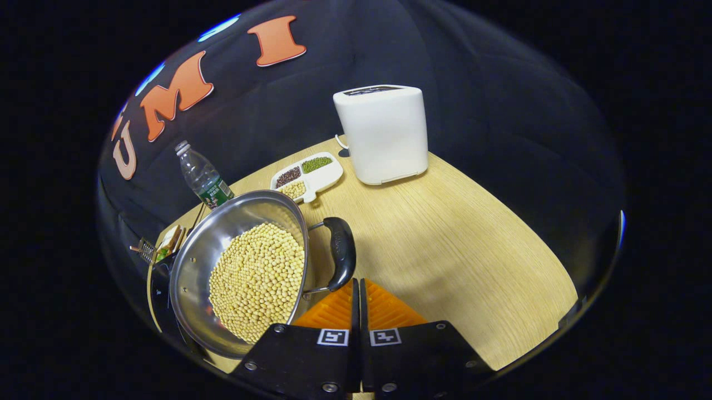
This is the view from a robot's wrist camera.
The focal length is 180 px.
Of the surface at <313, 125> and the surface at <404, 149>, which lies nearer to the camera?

the surface at <404, 149>

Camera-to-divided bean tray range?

0.353 metres

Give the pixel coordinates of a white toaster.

<384, 133>

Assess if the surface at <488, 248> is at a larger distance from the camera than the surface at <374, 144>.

no

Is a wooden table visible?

yes

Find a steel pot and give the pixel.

<250, 272>

